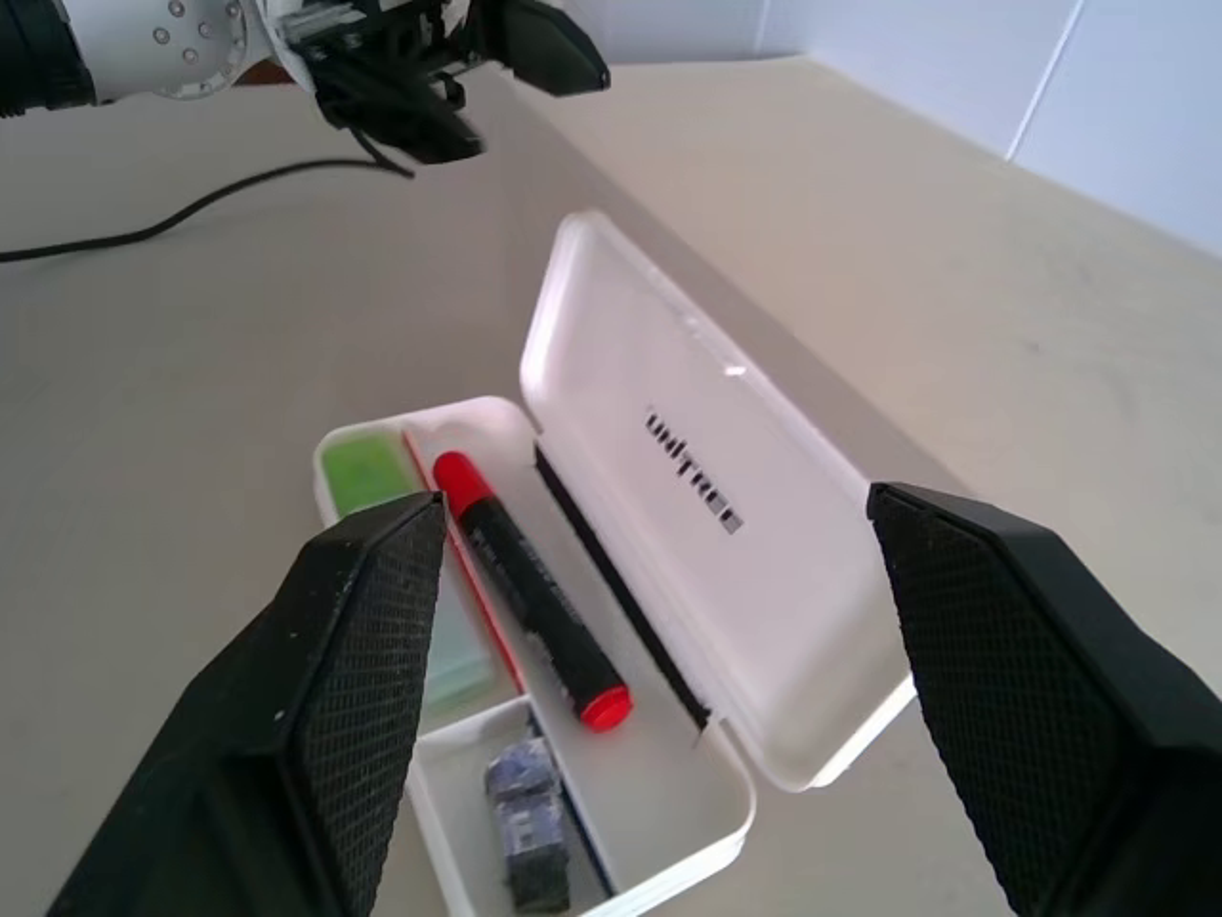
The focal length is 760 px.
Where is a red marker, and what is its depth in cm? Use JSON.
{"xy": [600, 698], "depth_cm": 22.3}
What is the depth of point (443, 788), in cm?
21.8
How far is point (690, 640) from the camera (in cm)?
23.7
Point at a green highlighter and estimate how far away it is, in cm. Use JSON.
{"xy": [367, 469], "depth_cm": 29.1}
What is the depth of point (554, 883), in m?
0.193
